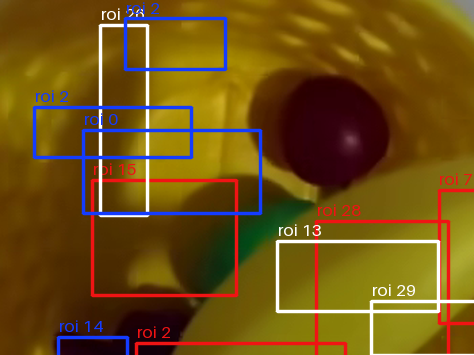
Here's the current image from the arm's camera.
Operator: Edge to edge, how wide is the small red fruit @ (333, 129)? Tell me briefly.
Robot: The small red fruit @ (333, 129) is roughly 44 millimeters across.
